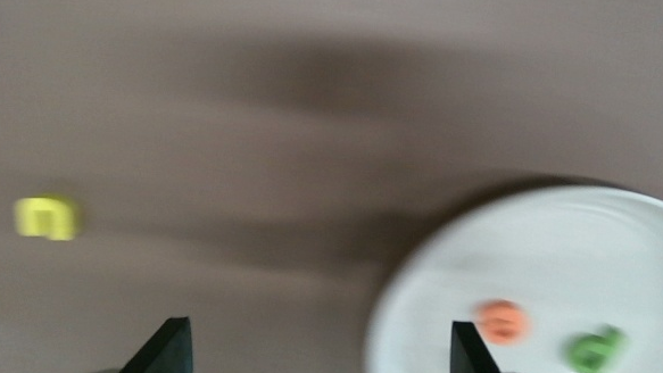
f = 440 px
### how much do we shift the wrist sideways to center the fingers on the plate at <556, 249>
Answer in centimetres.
Right 11.9 centimeters

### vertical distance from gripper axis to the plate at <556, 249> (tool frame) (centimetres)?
Up 0.9 centimeters

